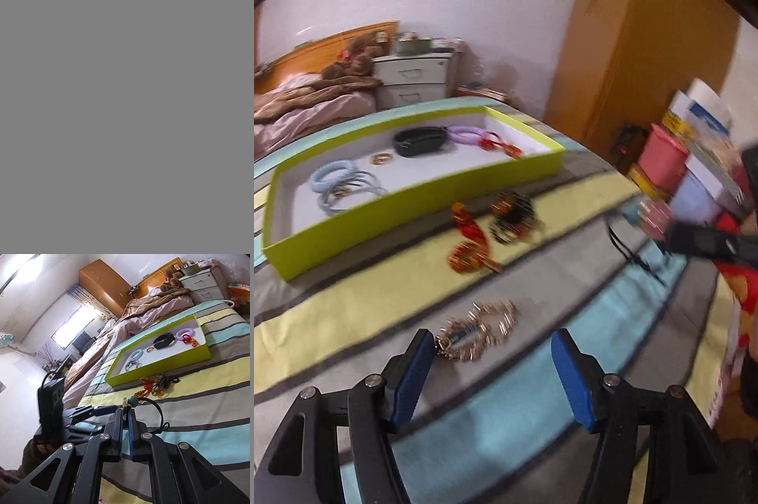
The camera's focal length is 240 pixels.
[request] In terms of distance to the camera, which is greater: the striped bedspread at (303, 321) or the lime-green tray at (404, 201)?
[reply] The lime-green tray.
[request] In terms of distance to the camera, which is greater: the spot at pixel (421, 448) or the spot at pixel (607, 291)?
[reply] The spot at pixel (607, 291).
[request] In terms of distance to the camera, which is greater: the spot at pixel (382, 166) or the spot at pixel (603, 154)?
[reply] The spot at pixel (603, 154).
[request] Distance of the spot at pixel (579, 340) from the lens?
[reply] 0.132 metres.
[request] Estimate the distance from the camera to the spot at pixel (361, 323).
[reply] 0.114 metres.
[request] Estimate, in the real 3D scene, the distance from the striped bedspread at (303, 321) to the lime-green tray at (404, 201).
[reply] 0.105 metres.
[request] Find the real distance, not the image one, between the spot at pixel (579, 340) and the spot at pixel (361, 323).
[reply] 0.129 metres.
